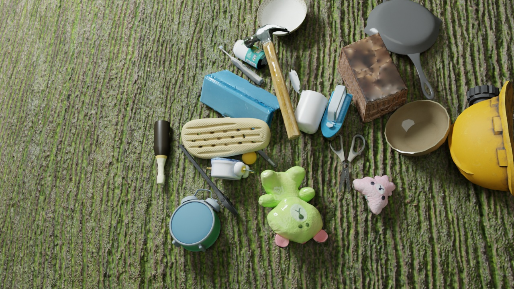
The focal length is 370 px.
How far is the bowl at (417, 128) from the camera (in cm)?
91.2
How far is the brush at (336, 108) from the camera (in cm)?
96.6
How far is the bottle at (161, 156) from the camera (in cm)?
105.5
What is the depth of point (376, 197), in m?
0.884
